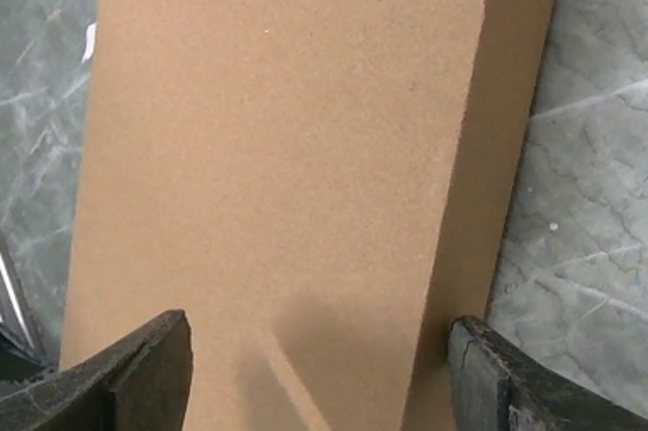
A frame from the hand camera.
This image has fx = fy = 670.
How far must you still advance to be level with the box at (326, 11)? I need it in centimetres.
Something like 5.3 centimeters.
